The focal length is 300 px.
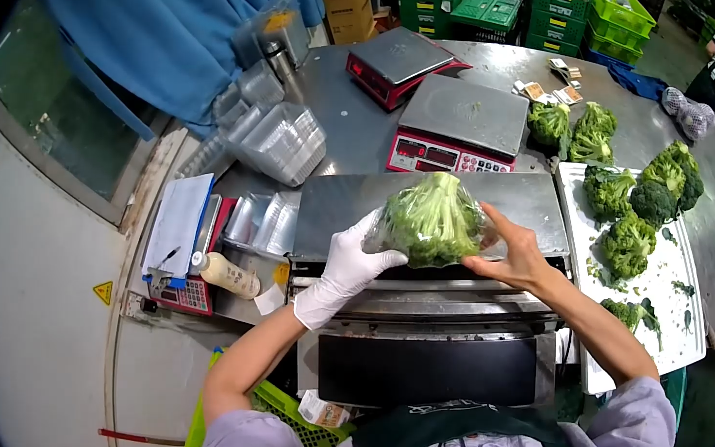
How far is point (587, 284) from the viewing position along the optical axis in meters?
0.479

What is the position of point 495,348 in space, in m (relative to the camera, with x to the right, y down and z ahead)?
(0.224, 0.209, 0.427)

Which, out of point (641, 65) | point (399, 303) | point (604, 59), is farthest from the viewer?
point (641, 65)

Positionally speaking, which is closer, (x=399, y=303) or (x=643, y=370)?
(x=643, y=370)

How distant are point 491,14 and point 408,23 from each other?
22.57 inches

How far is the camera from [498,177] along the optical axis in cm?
49.4

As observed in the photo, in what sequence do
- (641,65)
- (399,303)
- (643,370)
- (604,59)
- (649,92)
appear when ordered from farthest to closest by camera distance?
(641,65)
(604,59)
(649,92)
(399,303)
(643,370)

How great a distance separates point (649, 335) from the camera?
37.7 centimetres

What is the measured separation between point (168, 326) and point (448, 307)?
933 millimetres

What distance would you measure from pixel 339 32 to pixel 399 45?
3.694 feet

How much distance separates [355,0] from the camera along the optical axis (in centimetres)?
143.0

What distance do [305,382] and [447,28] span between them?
6.763 feet

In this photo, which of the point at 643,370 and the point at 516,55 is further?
the point at 516,55

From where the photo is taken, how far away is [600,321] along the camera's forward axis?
10.56 inches

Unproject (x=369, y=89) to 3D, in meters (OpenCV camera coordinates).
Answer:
(0.025, -0.416, 0.866)

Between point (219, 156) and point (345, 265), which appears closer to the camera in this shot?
point (345, 265)

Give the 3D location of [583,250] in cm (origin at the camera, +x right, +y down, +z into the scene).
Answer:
(48.4, 5.6, 50.7)

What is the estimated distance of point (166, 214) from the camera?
0.748m

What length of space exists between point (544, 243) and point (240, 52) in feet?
3.852

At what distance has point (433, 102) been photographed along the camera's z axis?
68.4 centimetres

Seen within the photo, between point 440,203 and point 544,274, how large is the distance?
16.0 centimetres

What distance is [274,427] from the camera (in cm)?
25.8

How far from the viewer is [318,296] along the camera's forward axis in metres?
0.357
